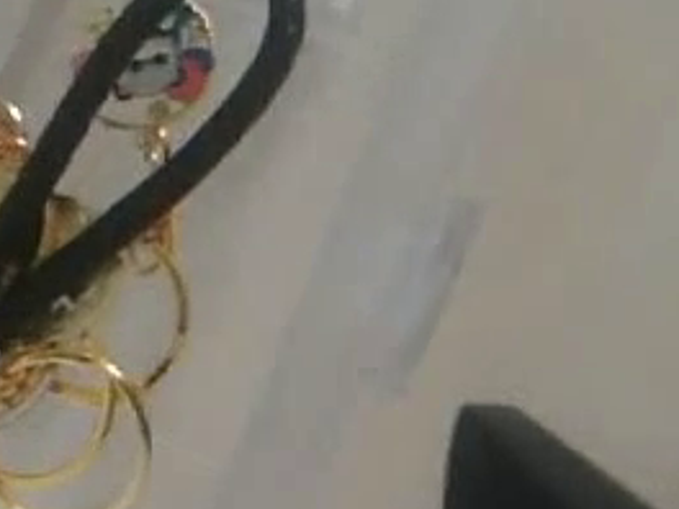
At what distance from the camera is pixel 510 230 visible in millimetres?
369

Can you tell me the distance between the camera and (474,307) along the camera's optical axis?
0.366 m

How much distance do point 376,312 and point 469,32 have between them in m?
0.087

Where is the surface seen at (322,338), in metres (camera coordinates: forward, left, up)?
(0.368, 0.005, -0.024)

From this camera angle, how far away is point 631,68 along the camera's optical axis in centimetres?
37.4

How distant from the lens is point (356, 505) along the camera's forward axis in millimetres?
359

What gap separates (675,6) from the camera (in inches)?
14.80

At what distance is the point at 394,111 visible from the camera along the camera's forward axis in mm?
379

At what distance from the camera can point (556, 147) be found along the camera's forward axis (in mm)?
372

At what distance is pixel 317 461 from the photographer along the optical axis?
1.187 ft

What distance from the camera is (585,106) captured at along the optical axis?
0.373 m

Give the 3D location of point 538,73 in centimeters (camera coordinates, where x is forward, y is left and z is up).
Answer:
(37.7, -5.6, 5.2)

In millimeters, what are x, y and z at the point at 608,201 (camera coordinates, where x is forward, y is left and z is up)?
(368, -73, 15)

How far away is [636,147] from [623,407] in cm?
7.2
